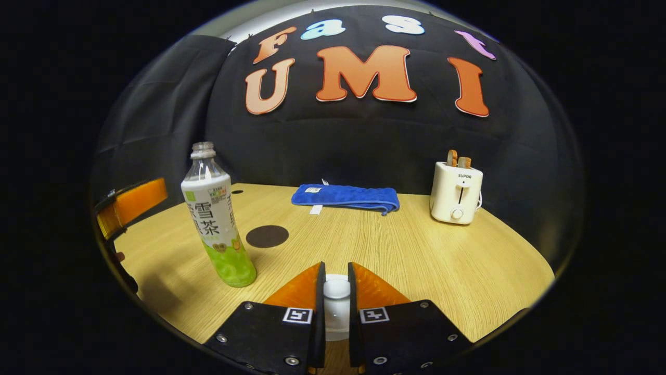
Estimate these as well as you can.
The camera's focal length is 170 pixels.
Input: I need the depth offset of the cloth at pixel column 346, row 197 relative to the bottle at pixel column 214, row 219, please. Answer in centimetres. Roughly is fine. Number only.
Output: 38
Input: Which is closest to the camera between the white lid at pixel column 336, row 304 and the worktop at pixel column 442, row 260?
Output: white lid
Input: Ranking point column 250, row 87 and the coaster at pixel column 266, row 236 by distance from the camera, which comes out farther?
Output: point column 250, row 87
Input: Distance of point column 402, row 87 from the lens (centimetres)? Roughly is fine. Number only.
Output: 43
